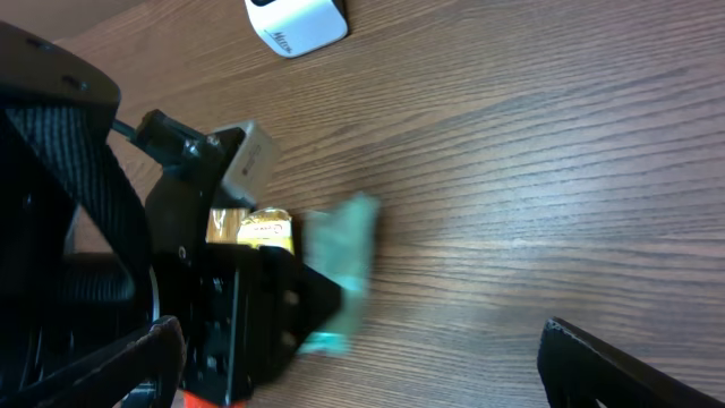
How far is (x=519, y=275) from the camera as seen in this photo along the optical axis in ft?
0.952

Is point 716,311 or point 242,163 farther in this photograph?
point 716,311

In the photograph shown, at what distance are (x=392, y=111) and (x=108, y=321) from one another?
11.22 inches

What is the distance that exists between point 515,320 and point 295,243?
0.220 metres

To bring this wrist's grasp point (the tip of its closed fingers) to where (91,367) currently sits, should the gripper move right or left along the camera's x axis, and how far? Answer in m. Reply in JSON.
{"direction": "left", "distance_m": 0.049}

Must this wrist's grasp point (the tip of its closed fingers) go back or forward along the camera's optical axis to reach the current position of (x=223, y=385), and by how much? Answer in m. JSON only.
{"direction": "forward", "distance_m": 0.053}

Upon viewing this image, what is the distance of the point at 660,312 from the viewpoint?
24.9 centimetres

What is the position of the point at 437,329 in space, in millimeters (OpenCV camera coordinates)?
(67, 108, 313)

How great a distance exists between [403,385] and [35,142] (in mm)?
312

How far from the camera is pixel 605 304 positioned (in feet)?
0.864

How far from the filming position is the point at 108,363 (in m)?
0.069

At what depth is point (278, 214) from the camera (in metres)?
0.361

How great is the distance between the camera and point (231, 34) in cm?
46.5

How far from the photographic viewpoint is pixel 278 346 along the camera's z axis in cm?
17.7

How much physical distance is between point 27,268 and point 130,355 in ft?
0.192

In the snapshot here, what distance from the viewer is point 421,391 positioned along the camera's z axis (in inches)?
12.30

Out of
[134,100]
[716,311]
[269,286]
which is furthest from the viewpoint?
[134,100]

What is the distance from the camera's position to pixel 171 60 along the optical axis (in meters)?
0.511

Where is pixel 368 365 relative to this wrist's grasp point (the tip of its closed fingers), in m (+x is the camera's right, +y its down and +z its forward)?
(0.009, 0.115, 0.241)

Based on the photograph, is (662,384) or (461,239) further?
(461,239)

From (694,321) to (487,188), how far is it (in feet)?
0.527

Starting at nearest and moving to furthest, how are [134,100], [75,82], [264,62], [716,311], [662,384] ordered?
[662,384], [75,82], [716,311], [264,62], [134,100]

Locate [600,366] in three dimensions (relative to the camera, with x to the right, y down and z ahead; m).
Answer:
(0.047, 0.032, 0.070)

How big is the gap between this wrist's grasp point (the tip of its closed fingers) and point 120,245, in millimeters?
92

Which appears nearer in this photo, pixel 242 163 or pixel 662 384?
pixel 662 384

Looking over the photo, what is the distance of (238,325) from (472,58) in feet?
0.961

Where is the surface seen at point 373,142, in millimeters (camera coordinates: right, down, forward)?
(14, -59, 360)
